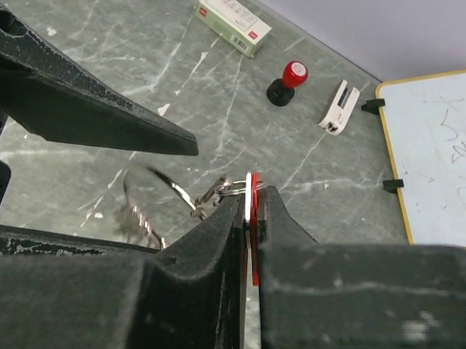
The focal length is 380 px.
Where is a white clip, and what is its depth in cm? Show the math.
Location: (337, 112)
Edges: (328, 102), (350, 113)
Span in pixels = sqrt((350 - 328)**2 + (113 - 102)**2) = 25 px
Actual span ~ 4.2 cm
Distance from the camera = focal length * actual span / span in pixels = 380 * 4.2 / 25 = 63.8 cm
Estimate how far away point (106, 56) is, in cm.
51.2
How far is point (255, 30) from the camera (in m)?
0.593
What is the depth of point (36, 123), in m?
0.151
